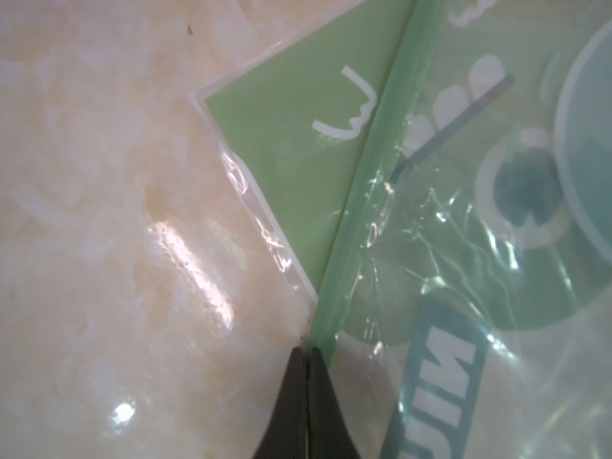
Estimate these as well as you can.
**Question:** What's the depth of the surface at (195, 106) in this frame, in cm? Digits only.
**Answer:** 9.7

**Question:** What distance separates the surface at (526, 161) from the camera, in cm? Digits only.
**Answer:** 9.7

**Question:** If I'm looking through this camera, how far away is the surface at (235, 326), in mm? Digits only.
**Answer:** 100

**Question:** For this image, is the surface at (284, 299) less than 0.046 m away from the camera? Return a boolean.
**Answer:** False

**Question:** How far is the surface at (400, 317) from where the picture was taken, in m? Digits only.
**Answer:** 0.100

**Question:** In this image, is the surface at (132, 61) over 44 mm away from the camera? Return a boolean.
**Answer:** True

